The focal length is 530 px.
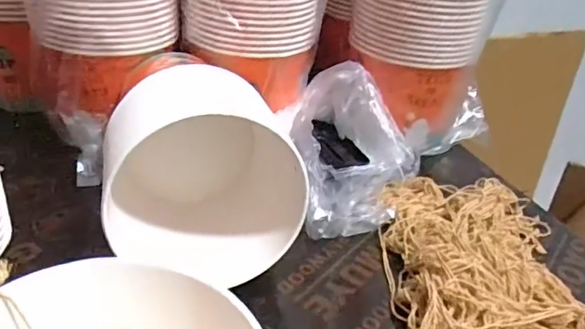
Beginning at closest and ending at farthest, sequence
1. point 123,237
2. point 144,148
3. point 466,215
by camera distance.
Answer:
point 123,237
point 144,148
point 466,215

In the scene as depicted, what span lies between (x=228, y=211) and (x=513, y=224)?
0.318 m

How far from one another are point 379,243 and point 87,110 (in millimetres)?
362

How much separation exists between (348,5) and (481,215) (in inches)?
12.92

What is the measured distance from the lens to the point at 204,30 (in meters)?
0.625

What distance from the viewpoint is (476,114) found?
2.537 feet

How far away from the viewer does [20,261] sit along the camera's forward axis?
48.5cm

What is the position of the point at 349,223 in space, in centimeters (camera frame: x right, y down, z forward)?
(6.0, 6.2, 55.7)

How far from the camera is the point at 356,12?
692 millimetres

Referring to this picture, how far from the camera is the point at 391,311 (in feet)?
1.551

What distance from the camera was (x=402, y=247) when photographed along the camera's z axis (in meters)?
0.529

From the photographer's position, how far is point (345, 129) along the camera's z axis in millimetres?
700

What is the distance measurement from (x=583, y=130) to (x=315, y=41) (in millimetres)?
1099

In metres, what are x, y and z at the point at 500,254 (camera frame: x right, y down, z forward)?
(0.200, 0.086, 0.507)

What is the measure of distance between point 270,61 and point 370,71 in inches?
5.18

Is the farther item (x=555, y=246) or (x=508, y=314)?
(x=555, y=246)

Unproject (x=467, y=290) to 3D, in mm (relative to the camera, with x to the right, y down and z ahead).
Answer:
(148, 106, 447)

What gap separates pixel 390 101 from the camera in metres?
0.685

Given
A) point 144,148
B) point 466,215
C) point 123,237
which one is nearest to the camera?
point 123,237

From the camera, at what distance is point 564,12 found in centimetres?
146.5

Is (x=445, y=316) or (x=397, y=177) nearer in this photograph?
(x=445, y=316)

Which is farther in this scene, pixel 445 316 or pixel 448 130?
pixel 448 130

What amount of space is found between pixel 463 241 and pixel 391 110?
22.5 centimetres
